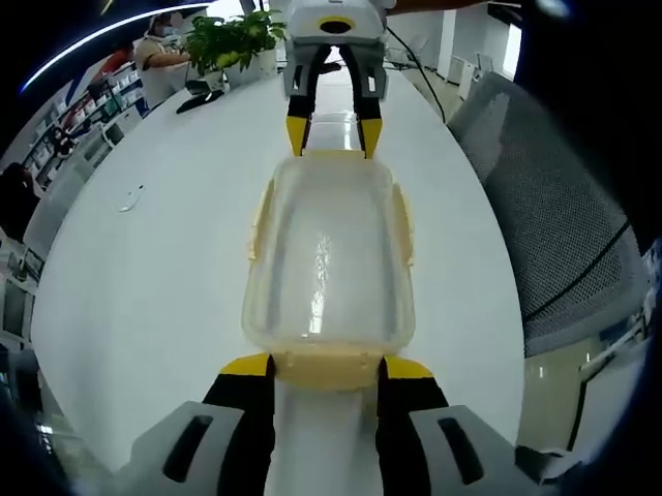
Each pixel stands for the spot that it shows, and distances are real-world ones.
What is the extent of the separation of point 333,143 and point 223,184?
0.168 m

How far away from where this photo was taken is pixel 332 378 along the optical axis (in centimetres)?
10.6

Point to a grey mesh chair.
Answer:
[559,207]

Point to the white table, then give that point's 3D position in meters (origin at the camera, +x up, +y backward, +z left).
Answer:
(155, 258), at (-0.004, -0.209, 0.213)

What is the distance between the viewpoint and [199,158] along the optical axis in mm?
305

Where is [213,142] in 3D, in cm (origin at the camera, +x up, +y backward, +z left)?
(21.3, -32.9, 21.4)

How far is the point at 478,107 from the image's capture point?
26.6 centimetres

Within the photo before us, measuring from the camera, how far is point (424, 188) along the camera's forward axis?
0.245m

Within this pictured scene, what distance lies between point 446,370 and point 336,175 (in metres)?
0.202

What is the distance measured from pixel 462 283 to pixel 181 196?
37.0cm

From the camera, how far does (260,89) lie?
480 millimetres

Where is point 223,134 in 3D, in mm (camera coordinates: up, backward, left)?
(232, -339, 200)

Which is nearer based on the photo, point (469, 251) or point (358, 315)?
point (358, 315)

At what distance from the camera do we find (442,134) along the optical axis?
0.320 metres

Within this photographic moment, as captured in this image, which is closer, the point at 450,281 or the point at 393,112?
the point at 450,281

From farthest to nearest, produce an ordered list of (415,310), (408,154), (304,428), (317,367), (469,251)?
(408,154)
(469,251)
(415,310)
(304,428)
(317,367)

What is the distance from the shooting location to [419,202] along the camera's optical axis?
0.234 m

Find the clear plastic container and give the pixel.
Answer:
(329, 253)

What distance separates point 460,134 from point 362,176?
317 millimetres

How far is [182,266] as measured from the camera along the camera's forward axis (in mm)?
203
